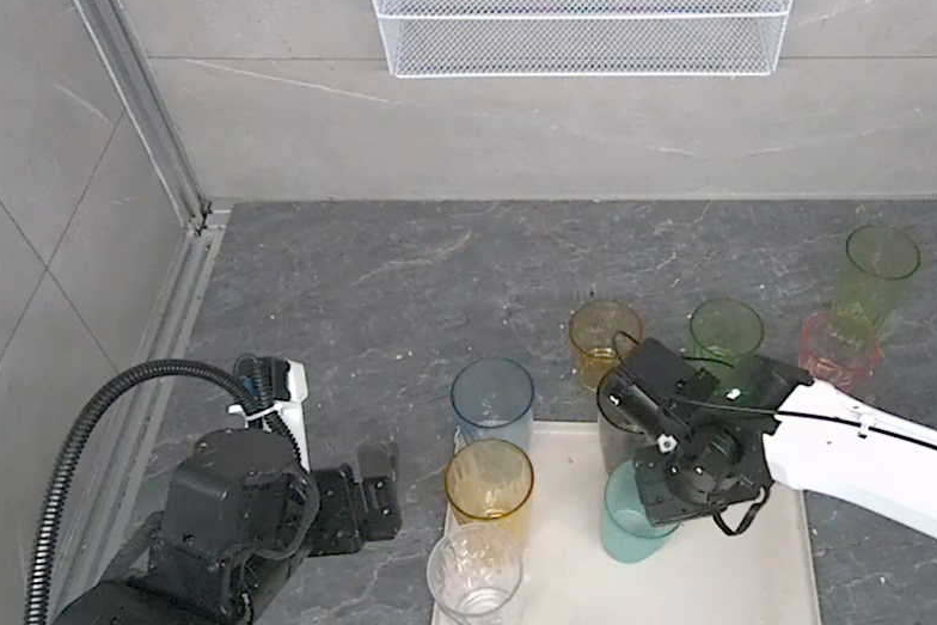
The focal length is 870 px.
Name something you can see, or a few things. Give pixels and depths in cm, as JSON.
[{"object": "tall blue glass", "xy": [494, 387], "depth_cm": 87.4}, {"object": "short clear glass", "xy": [473, 589], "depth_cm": 87.8}]
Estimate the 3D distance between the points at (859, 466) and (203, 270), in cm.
95.1
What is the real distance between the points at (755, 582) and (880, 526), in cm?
15.6
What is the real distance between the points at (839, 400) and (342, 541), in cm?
35.7
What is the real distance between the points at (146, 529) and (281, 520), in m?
0.075
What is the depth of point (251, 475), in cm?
49.1
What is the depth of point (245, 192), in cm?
126.6
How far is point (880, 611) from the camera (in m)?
0.876
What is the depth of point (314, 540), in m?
0.596
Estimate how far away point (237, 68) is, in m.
1.097
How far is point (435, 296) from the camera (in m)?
1.131
